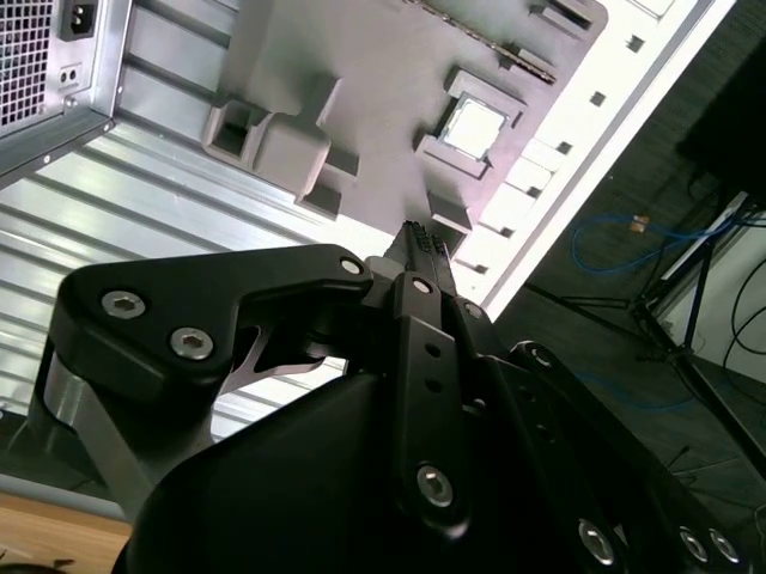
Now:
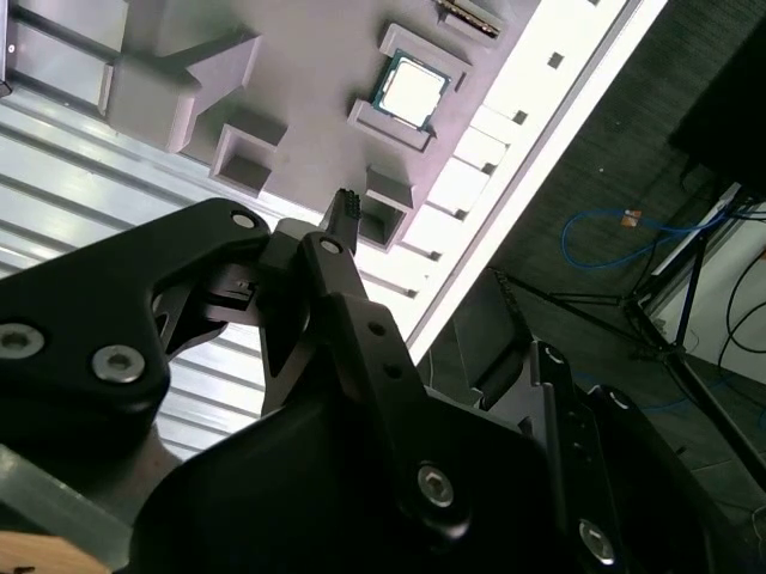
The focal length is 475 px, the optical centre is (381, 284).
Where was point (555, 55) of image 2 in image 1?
[597, 94]
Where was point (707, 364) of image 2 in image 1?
[713, 365]
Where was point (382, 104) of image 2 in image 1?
[447, 138]
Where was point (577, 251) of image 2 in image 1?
[587, 256]
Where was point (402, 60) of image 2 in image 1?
[467, 101]
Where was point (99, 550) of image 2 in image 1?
on the gripper
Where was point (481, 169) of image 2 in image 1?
[527, 192]
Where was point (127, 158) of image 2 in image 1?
[212, 183]
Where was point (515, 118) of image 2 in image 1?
[559, 148]
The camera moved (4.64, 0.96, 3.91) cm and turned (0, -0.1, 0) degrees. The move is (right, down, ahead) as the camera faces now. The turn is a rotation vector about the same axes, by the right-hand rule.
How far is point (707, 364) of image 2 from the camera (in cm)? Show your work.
In image 1: (713, 365)
Lens distortion: small
Corrected for the turn = (713, 365) rotated by (0, 0.1, 0) degrees = (714, 365)
Shift in x = 714 - 707 = 7 px, too small to triangulate
Depth by eye: about 144.3 cm
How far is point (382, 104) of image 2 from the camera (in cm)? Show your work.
In image 1: (447, 138)
Lens distortion: small
Corrected for the turn = (447, 138) rotated by (0, 0.1, 0) degrees = (448, 138)
Shift in x = 448 - 382 = 66 px
Pixels from centre = 448 - 381 = 67 px
Depth = (focal length * move right - pixels from centre * move ahead) / shift = (475 * 4.64 - 67 * 3.91) / 66 = (2204 - 261.97) / 66 = 1942.03 / 66 = 29.4 cm
